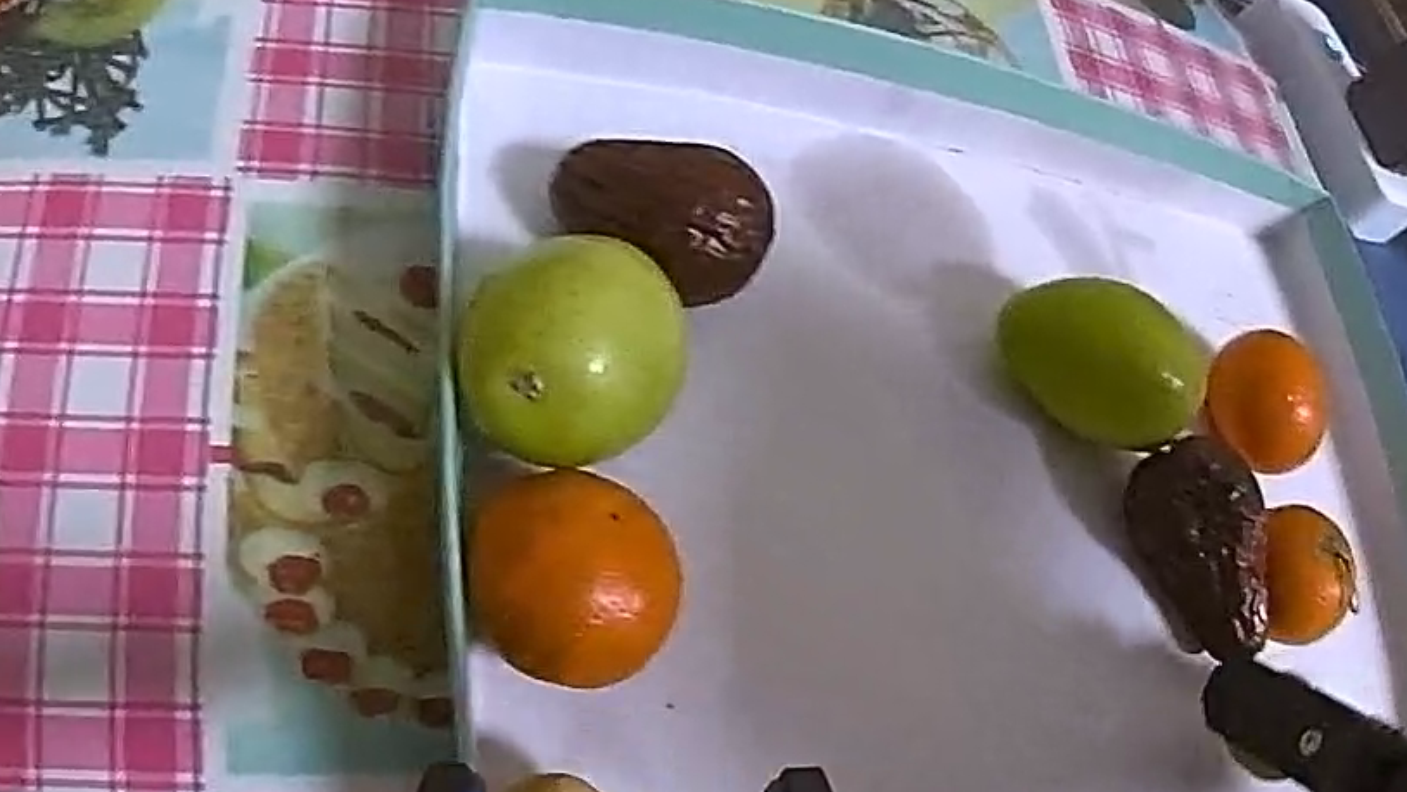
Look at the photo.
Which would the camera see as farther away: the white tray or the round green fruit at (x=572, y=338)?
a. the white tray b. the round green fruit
a
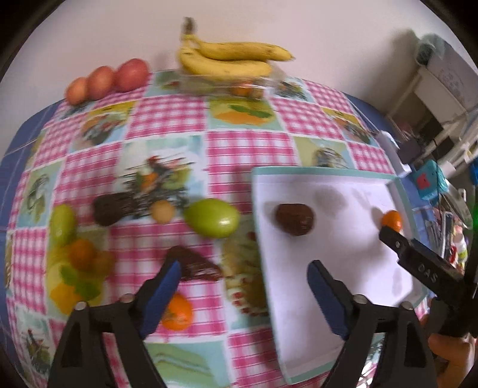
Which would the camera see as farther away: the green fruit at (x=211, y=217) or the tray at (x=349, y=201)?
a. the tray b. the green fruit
a
